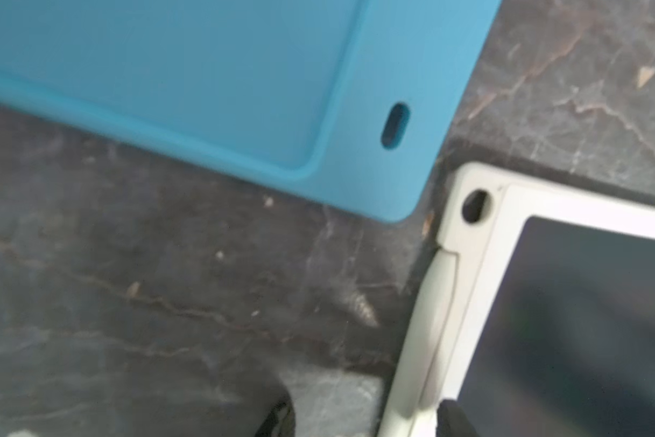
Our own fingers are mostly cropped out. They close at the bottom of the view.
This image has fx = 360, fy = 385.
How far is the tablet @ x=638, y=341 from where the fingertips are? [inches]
3.8
